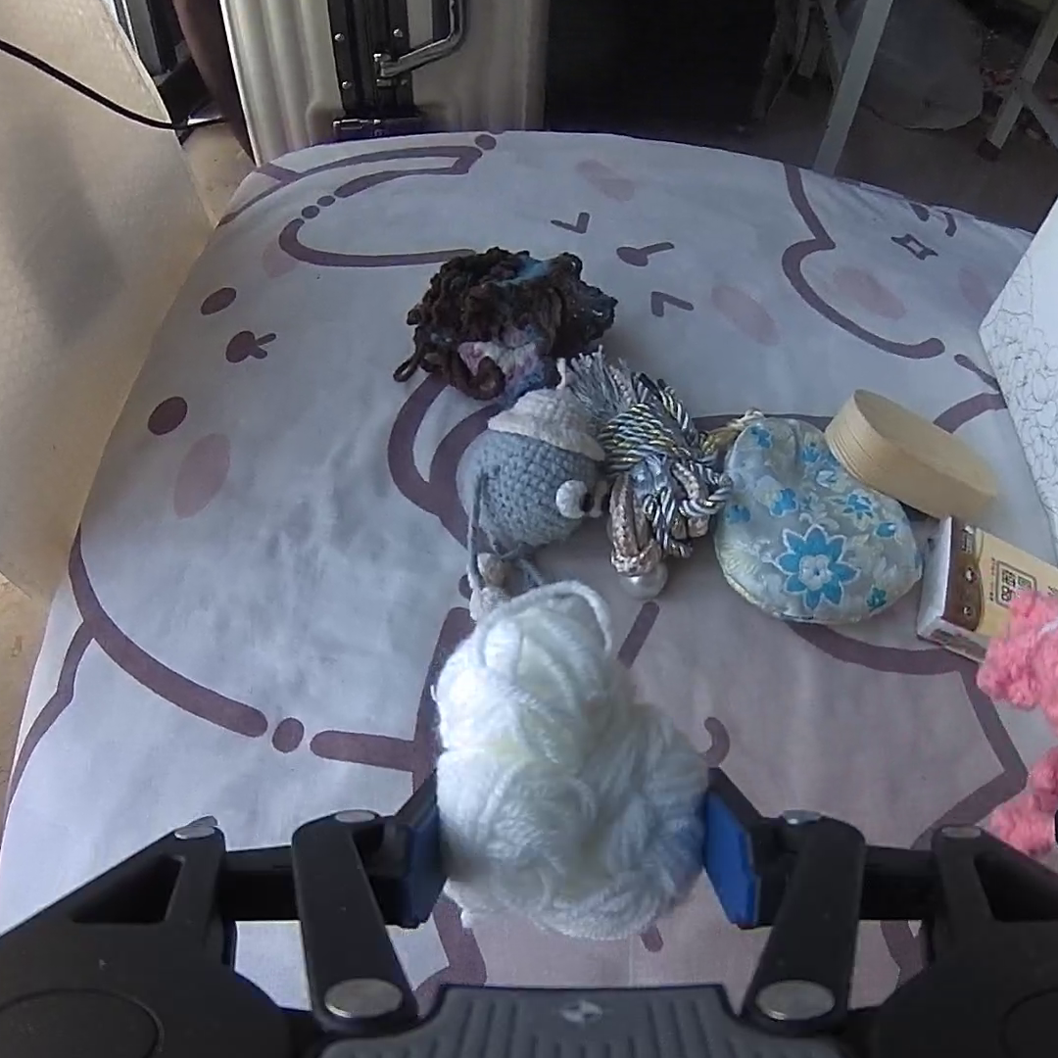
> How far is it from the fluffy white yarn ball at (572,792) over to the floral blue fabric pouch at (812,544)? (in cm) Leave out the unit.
18.7
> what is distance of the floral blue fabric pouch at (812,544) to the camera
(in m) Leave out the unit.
0.271
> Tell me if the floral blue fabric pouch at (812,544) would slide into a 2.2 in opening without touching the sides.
no
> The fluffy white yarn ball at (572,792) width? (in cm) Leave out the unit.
4.8
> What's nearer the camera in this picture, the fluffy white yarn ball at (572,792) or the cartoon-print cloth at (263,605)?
fluffy white yarn ball
